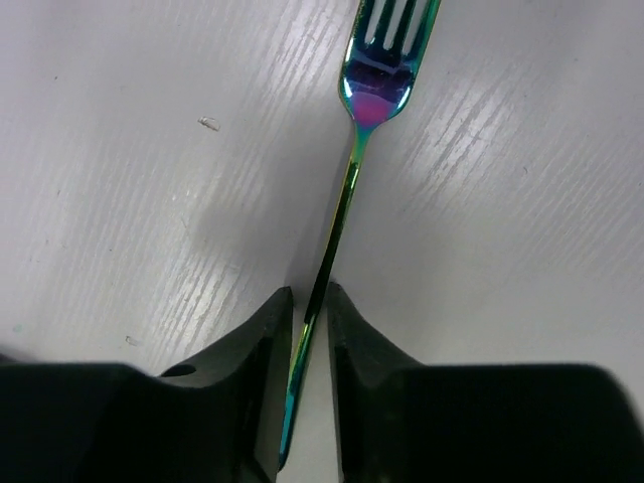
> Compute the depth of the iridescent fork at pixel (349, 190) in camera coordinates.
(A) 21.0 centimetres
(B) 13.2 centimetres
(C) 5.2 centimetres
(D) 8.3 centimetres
B
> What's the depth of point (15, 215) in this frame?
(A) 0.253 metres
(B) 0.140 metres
B
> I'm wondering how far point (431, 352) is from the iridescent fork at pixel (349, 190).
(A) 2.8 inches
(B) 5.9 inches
A
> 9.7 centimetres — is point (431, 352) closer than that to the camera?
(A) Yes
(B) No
B
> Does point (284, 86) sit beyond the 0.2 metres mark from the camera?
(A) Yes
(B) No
B
